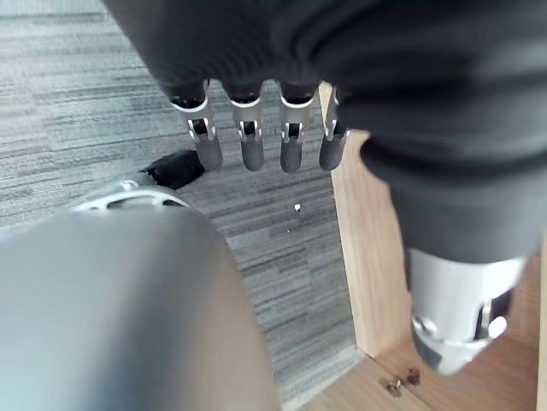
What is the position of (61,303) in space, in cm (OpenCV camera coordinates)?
(-6.8, 2.8, 8.0)

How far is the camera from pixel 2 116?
1.445 ft

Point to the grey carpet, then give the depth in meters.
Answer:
(85, 103), 0.487 meters

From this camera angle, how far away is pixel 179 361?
0.073 metres

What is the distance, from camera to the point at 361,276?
0.721 meters

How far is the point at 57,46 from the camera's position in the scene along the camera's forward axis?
46.3cm

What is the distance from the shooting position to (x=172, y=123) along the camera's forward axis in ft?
1.796

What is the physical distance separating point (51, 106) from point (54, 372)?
0.590 meters

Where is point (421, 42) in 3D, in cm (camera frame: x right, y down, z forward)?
(2.0, -2.4, 3.7)

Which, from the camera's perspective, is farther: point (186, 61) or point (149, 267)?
point (149, 267)

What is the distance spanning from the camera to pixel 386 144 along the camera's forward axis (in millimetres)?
51

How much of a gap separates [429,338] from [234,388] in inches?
2.34

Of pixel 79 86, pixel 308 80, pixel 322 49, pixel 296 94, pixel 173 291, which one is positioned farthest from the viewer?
pixel 79 86

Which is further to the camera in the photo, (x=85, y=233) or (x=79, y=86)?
(x=79, y=86)

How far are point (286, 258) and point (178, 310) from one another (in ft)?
1.992

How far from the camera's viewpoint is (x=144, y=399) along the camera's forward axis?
0.203ft

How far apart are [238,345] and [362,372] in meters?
0.786

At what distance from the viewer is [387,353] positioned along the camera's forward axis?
2.497ft
